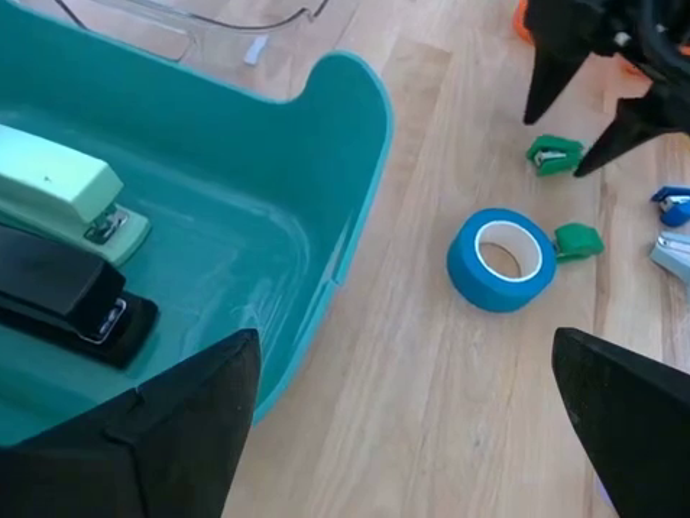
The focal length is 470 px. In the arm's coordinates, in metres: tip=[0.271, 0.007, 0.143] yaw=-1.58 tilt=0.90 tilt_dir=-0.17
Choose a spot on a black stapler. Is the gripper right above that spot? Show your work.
Black stapler: at (18, 279)
Spot straight below the gripper: (326, 447)
Gap right in the image ≈ -0.135 m
Gap up in the image ≈ 0.052 m
Image right, in the arm's axes = (cos(yaw), sin(yaw)) = (cos(-1.58), sin(-1.58)) = (-0.009, -1.000)
Image up, in the arm's axes = (-sin(yaw), cos(yaw)) = (1.000, -0.009)
Move = gap right × image right + gap up × image up = -0.135 × (-0.009, -1.000) + 0.052 × (1.000, -0.009) = (0.053, 0.135) m
Target = tip + move = (0.271, 0.007) + (0.053, 0.135) = (0.324, 0.142) m
Length of the move = √(0.053² + 0.135²) = 0.145 m
Lined up (within 0.02 m)? 0.145 ≥ 0.02, so no
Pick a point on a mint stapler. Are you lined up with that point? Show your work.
Mint stapler: at (25, 174)
Spot straight below the gripper: (326, 447)
Gap right in the image ≈ -0.152 m
Gap up in the image ≈ 0.108 m
Image right, in the arm's axes = (cos(yaw), sin(yaw)) = (cos(-1.58), sin(-1.58)) = (-0.009, -1.000)
Image up, in the arm's axes = (-sin(yaw), cos(yaw)) = (1.000, -0.009)
Move = gap right × image right + gap up × image up = -0.152 × (-0.009, -1.000) + 0.108 × (1.000, -0.009) = (0.109, 0.151) m
Target = tip + move = (0.271, 0.007) + (0.109, 0.151) = (0.380, 0.158) m
Length of the move = √(0.109² + 0.151²) = 0.186 m
Lined up (within 0.02 m)? 0.186 ≥ 0.02, so no
